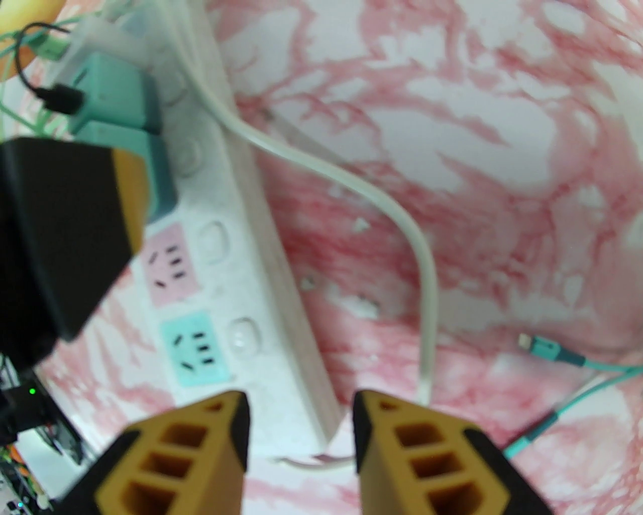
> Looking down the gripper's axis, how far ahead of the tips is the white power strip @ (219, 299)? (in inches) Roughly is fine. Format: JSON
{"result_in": 2}
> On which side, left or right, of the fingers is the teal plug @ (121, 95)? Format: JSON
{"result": "left"}
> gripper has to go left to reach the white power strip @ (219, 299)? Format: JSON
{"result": true}
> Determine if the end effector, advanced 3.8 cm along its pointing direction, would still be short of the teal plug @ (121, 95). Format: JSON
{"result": true}
